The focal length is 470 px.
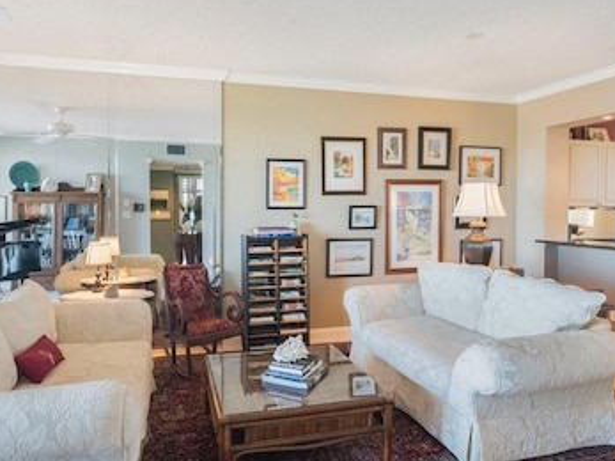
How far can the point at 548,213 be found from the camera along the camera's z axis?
4981 mm

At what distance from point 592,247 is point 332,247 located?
7.92 ft

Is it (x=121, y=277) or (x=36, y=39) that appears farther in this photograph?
(x=121, y=277)

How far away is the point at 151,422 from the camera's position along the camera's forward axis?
2924 millimetres

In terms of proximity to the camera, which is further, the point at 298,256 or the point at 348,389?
the point at 298,256

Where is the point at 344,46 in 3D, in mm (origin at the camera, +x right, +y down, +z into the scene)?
(284, -1431, 3606)

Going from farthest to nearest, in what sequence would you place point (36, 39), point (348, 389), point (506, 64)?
1. point (506, 64)
2. point (36, 39)
3. point (348, 389)

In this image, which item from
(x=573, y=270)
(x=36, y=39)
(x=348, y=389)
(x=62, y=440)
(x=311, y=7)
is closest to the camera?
(x=62, y=440)

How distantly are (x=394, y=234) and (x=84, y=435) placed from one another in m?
3.72

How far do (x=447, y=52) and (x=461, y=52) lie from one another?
0.37 feet

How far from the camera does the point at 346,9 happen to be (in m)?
2.92

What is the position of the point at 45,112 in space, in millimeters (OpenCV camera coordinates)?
(-2351, -1061, 4106)

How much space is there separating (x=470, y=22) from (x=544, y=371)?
7.32 ft

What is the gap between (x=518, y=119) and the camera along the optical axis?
5250mm

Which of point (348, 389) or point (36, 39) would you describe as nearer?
point (348, 389)

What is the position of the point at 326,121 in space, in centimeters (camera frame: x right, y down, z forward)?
(19, -110, 466)

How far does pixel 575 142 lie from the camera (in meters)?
5.40

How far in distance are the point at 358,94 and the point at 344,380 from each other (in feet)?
10.1

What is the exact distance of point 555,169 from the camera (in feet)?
16.3

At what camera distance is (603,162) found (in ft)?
18.3

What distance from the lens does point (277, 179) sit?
4550 mm

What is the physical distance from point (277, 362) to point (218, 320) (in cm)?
145

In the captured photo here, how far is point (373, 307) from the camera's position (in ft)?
11.5
